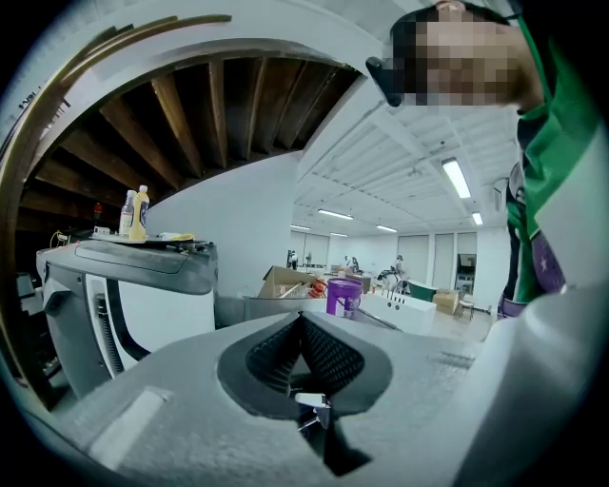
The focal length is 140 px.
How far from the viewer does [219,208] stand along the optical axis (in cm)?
142.8

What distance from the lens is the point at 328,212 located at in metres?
4.10

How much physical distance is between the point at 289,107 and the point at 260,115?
0.933ft

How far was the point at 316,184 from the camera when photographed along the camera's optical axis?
2922mm

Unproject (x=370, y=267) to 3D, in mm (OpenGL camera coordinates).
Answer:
(2637, -1062, -5155)

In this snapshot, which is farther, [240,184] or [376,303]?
[376,303]

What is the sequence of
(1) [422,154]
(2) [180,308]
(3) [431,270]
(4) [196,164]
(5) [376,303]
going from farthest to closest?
(3) [431,270] > (5) [376,303] > (1) [422,154] > (4) [196,164] > (2) [180,308]

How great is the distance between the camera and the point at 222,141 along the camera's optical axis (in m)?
0.99

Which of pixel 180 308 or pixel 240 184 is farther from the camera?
pixel 240 184

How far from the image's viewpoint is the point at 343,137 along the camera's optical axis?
4.360 feet

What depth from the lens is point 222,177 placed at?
142.5 centimetres

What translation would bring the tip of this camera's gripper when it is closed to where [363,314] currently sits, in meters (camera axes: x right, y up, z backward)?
(0.311, -0.328, -0.547)

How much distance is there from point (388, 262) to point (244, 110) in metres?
5.67

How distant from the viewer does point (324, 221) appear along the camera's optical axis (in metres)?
4.78

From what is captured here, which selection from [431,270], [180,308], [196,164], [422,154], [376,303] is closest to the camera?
[180,308]

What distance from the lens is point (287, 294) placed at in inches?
46.33

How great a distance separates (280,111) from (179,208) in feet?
4.50

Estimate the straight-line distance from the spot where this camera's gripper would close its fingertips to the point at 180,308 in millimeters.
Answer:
433

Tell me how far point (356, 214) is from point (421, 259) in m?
2.95

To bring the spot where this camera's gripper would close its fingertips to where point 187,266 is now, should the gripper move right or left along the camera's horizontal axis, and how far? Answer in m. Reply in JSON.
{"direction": "left", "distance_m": 0.376}

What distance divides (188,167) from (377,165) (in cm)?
255.3

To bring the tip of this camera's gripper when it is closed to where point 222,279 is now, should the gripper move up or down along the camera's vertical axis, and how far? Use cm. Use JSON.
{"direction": "down", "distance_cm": 37.4}

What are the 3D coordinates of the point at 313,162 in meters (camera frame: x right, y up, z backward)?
(0.165, 1.100, -1.876)

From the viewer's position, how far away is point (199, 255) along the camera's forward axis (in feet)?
1.62

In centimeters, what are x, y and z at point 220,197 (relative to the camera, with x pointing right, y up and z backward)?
(-89.6, 47.2, -142.8)

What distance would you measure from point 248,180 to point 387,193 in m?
2.89

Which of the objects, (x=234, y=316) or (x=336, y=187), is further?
(x=336, y=187)
